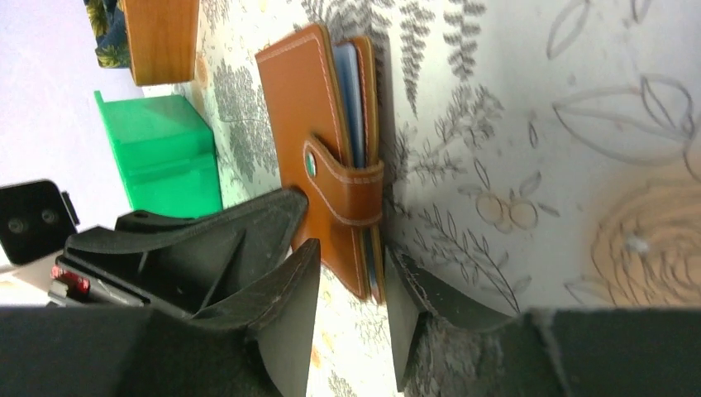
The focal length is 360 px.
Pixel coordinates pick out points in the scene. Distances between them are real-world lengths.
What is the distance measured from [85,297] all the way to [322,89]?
165 mm

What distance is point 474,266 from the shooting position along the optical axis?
11.9 cm

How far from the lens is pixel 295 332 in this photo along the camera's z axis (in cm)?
9.1

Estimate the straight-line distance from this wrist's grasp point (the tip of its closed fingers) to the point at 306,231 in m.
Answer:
0.045

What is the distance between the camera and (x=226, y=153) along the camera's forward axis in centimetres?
31.2

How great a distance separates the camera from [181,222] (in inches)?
8.31

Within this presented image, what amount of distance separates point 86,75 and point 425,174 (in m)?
0.729

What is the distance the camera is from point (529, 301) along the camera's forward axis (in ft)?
0.344

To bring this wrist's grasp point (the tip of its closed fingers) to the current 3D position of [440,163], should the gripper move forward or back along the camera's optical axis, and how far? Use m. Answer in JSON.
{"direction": "back", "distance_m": 0.031}

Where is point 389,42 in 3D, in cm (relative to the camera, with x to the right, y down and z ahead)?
(1.2, -5.4, 12.1)

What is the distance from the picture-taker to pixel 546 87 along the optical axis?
0.277ft

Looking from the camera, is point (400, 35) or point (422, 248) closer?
point (400, 35)

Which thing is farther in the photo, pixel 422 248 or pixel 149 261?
pixel 149 261

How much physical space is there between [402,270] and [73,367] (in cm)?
8.4

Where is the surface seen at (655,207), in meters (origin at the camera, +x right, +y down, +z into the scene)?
(0.063, 0.001, 0.074)

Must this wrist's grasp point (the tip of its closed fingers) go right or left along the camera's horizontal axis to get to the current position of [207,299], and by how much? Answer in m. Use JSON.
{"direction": "left", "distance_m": 0.073}

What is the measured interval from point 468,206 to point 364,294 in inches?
2.63

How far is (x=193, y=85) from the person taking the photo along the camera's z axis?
0.340 metres

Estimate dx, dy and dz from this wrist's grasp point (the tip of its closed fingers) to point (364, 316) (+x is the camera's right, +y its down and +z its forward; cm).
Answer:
(0.7, 4.3, 4.2)

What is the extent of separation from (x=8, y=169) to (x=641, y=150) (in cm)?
80.7

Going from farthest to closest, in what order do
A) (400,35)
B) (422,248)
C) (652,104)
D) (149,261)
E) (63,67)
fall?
(63,67) > (149,261) > (422,248) > (400,35) > (652,104)

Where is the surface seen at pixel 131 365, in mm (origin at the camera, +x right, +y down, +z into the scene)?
(-19, 14, 31)

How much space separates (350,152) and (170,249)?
0.117 m

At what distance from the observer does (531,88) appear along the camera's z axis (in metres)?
0.087

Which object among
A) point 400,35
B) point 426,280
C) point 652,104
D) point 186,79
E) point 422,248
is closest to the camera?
point 652,104

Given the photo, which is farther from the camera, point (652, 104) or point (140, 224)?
point (140, 224)

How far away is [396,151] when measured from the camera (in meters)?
0.134
